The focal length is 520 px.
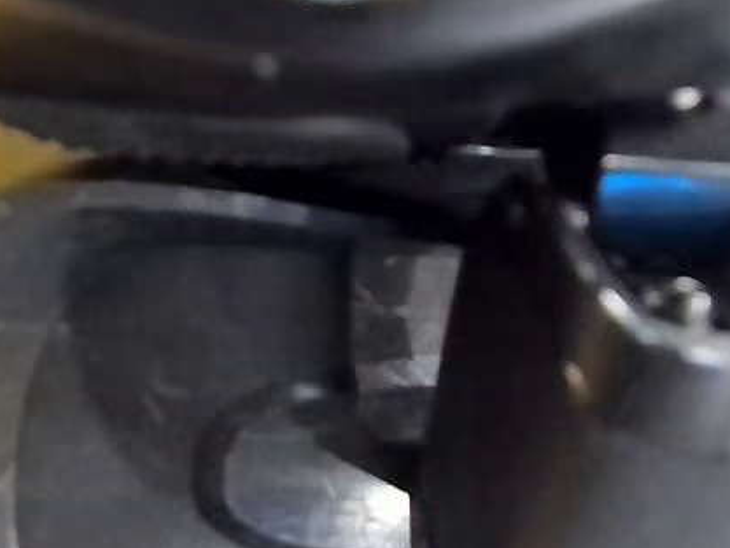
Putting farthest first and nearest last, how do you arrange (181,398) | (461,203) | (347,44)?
(181,398)
(461,203)
(347,44)

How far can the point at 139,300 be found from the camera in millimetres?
93

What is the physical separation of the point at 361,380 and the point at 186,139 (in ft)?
0.196

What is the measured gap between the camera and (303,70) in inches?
1.99

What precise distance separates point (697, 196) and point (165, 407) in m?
0.092

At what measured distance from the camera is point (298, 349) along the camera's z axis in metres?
0.099

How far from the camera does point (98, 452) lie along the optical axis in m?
0.101

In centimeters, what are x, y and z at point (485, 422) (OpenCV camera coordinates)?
(1.4, 1.8, 6.3)

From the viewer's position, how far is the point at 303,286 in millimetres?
95

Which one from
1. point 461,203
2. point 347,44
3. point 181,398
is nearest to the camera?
point 347,44

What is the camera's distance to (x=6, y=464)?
0.098 meters

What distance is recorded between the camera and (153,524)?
0.107 m

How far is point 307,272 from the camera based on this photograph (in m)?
0.094

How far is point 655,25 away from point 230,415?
0.091 m

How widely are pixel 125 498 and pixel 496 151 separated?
0.097 m

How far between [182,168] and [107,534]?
0.260 feet

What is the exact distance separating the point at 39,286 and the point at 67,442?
3.4cm

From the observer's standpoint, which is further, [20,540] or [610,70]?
[20,540]

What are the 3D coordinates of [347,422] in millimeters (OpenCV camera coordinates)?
(-4, 30, 105)

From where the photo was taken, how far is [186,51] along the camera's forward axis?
4.9 centimetres

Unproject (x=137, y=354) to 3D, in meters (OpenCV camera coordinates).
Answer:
(-0.043, 0.015, 0.096)

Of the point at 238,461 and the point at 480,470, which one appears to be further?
the point at 238,461
